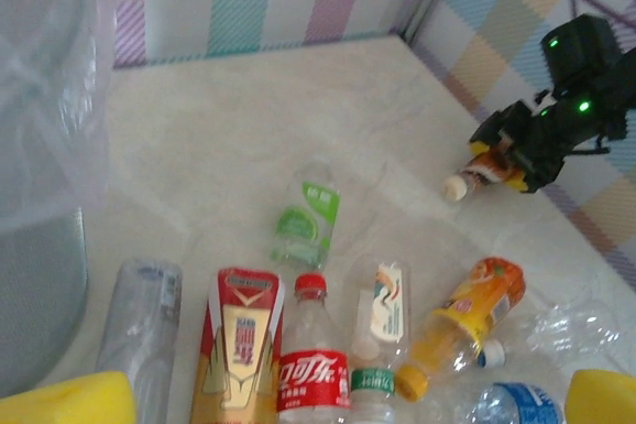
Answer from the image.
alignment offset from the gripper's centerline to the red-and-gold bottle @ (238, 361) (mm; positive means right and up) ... (-81, -159)
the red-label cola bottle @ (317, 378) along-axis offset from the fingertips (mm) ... 189
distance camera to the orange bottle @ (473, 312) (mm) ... 436
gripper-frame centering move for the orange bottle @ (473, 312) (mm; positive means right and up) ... (+129, -193)
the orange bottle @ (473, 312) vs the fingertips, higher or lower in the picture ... higher
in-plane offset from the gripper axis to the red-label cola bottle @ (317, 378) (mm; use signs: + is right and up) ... (-23, -183)
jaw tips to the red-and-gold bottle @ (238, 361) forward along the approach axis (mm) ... 180
